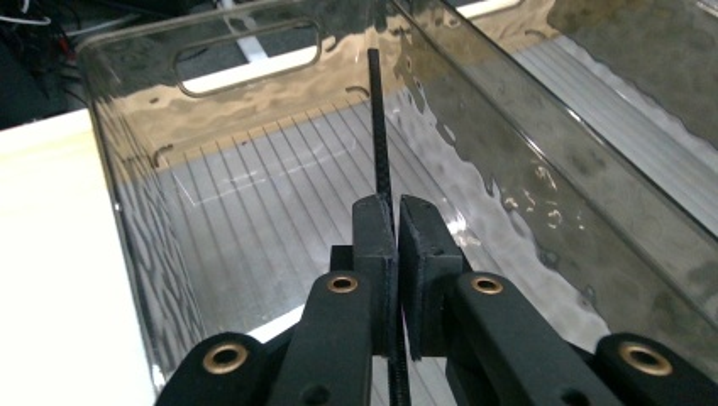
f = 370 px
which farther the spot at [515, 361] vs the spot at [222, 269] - the spot at [222, 269]
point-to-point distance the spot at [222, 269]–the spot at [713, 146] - 32.7 cm
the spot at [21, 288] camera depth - 17.8 cm
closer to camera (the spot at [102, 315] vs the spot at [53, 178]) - the spot at [102, 315]
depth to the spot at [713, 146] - 24.8 cm
